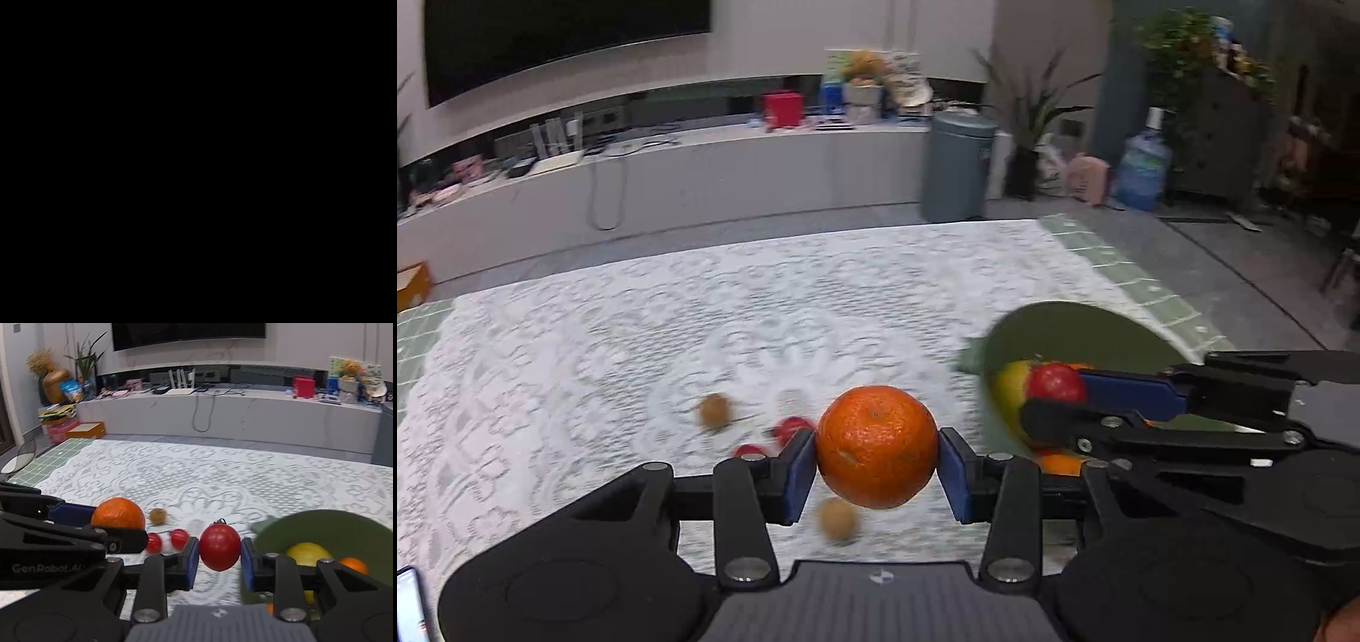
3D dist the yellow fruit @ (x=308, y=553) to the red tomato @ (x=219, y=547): 0.150 meters
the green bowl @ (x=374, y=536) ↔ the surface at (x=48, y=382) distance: 2.581 meters
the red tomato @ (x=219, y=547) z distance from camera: 0.136 meters
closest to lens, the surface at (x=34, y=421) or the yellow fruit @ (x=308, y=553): the yellow fruit @ (x=308, y=553)
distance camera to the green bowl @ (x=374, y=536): 0.232 meters
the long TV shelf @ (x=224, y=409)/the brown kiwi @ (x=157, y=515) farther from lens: the long TV shelf
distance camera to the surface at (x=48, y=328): 1.897 meters
